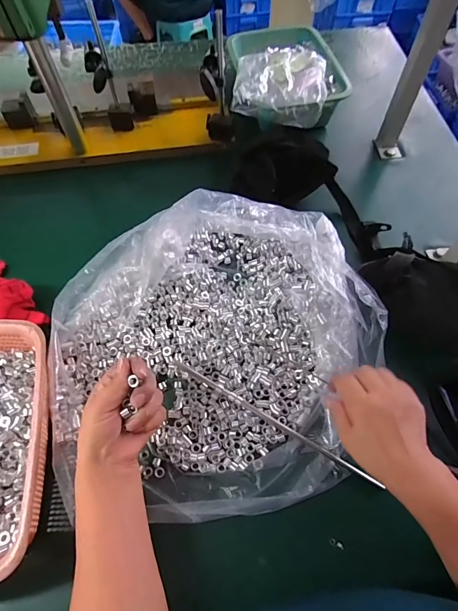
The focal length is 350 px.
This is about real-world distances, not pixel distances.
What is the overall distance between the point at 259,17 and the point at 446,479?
2534 mm

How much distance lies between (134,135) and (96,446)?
613mm

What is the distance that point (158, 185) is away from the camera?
29.77 inches

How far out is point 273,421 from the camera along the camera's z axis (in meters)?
0.440

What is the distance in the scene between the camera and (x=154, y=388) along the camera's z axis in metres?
0.380

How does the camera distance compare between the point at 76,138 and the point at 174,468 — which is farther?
the point at 76,138

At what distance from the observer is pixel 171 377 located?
1.580 ft

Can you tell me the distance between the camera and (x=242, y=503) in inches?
15.28

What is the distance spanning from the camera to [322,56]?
753 millimetres

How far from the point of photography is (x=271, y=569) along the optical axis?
360 millimetres

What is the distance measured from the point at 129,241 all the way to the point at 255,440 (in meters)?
0.315

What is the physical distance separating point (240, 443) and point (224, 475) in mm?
44

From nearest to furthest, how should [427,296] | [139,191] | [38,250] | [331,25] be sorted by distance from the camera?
[427,296] < [38,250] < [139,191] < [331,25]

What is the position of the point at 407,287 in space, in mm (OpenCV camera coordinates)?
(249, -22, 499)

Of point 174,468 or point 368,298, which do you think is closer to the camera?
point 174,468

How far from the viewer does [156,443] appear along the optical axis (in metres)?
0.428

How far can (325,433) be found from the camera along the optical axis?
0.436 metres

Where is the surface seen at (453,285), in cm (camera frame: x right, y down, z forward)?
(29.5, -2.4, 47.0)

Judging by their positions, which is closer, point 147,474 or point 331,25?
point 147,474

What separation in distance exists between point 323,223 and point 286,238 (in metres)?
0.063

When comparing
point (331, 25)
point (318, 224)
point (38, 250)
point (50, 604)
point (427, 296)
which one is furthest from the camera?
point (331, 25)

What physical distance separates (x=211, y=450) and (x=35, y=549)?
0.741ft

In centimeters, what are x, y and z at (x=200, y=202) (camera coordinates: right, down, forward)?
(-3.9, -14.1, 51.9)
